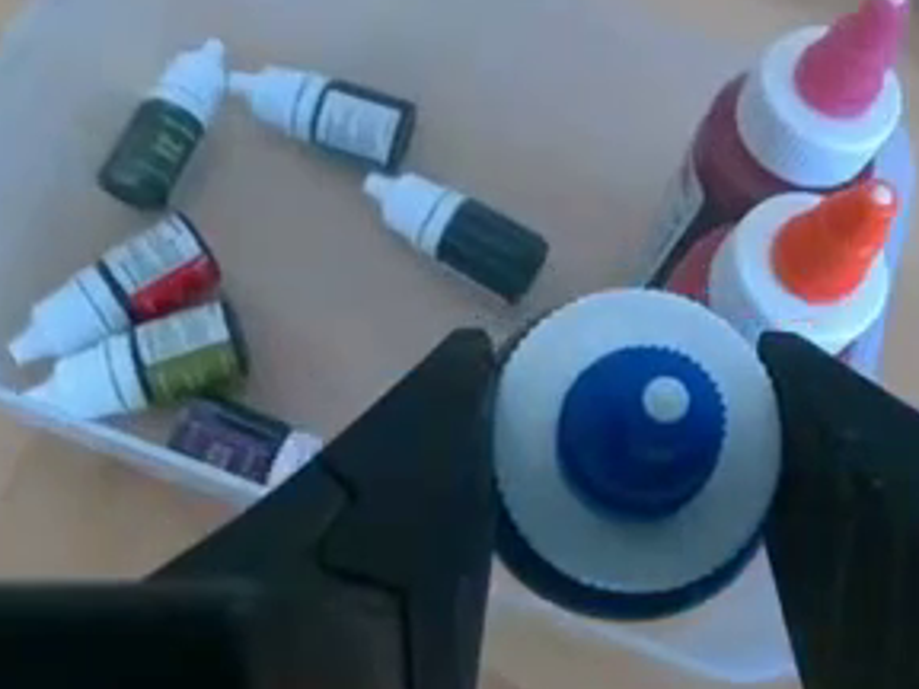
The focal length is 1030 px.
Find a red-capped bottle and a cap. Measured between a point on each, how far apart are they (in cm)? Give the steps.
Red-capped bottle: at (799, 119), depth ≈ 18.9 cm
Cap: at (821, 256), depth ≈ 17.0 cm
Offset across the image ≈ 2.5 cm
Depth offset = 18.9 − 17.0 = 1.9 cm
Distance = √(offset across the image² + depth offset²) = √(2.5² + 1.9²) = 3.1 cm
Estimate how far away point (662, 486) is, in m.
0.09
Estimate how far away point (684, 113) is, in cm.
29.7
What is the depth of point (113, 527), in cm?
22.9
